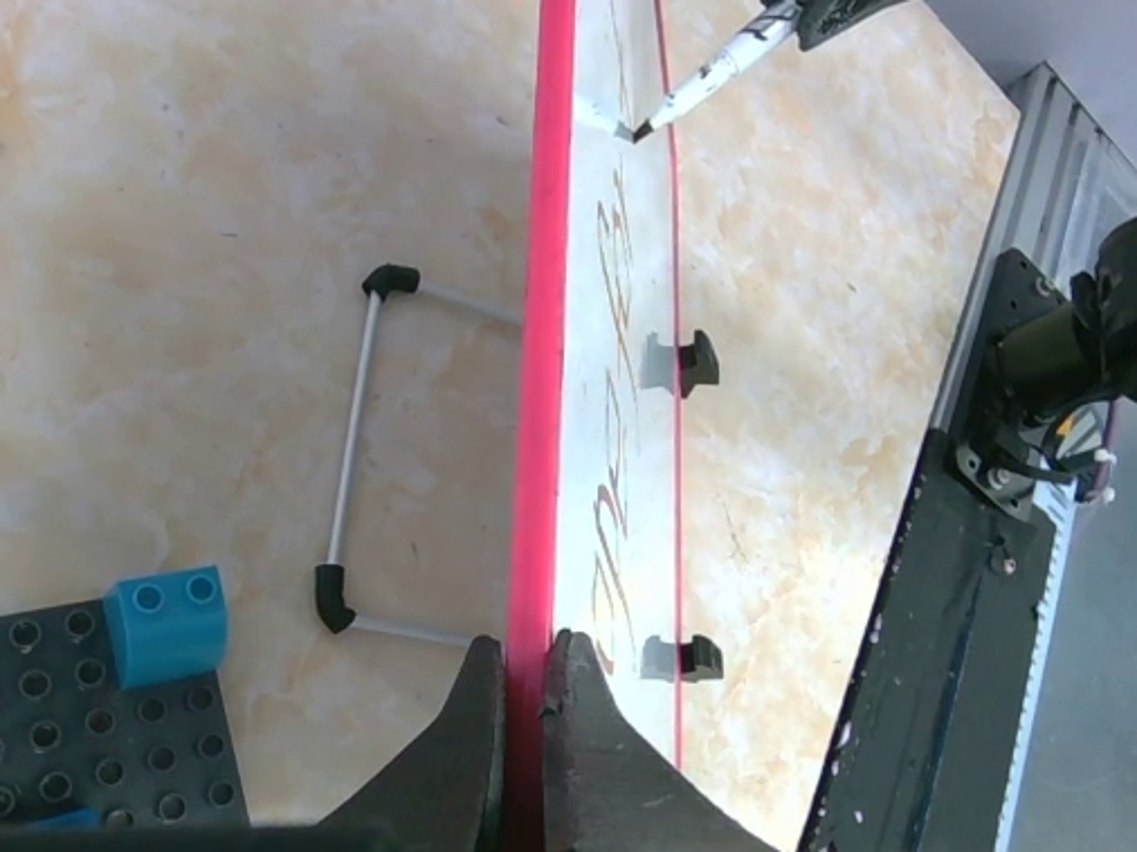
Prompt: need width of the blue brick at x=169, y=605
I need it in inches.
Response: Approximately 1.3 inches.

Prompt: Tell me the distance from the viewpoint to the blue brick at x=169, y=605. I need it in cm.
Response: Approximately 29.8 centimeters.

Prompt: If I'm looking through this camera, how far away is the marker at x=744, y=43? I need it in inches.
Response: Approximately 10.9 inches.

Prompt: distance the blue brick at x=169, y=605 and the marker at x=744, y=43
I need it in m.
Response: Approximately 0.238 meters.

